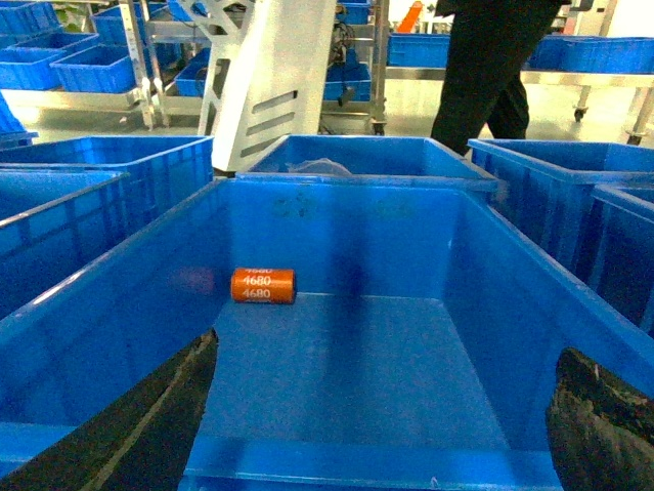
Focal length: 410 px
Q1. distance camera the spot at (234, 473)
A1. about 140 millimeters

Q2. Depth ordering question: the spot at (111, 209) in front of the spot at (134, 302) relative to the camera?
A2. no

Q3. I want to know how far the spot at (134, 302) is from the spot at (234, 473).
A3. about 200 millimeters

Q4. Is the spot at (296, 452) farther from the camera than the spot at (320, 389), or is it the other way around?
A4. the spot at (320, 389)

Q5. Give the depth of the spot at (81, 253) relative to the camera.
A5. about 460 millimeters

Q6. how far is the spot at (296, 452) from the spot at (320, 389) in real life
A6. about 261 millimeters

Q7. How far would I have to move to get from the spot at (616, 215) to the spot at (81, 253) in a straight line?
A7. about 616 millimeters

